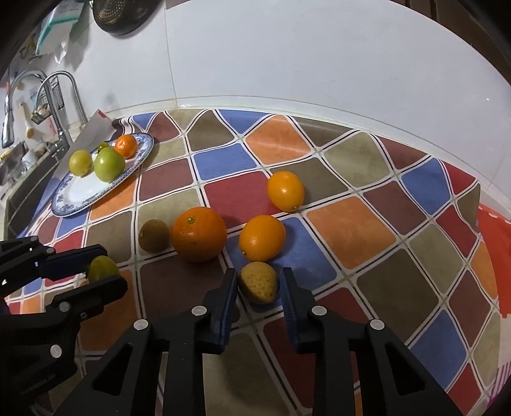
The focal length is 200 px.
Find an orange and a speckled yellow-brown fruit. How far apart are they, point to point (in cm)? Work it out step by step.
Orange: at (263, 236), depth ≈ 13.2 cm
Speckled yellow-brown fruit: at (258, 277), depth ≈ 11.6 cm
Offset in the image plane ≈ 2.4 cm
Depth offset = 13.2 − 11.6 = 1.6 cm
Straight-line distance = √(offset in the image plane² + depth offset²) = √(2.4² + 1.6²) = 2.9 cm
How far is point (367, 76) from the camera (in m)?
0.166
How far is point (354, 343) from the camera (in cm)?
6.1
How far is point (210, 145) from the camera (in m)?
0.266
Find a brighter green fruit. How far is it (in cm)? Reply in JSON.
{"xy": [109, 164], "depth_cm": 19.5}
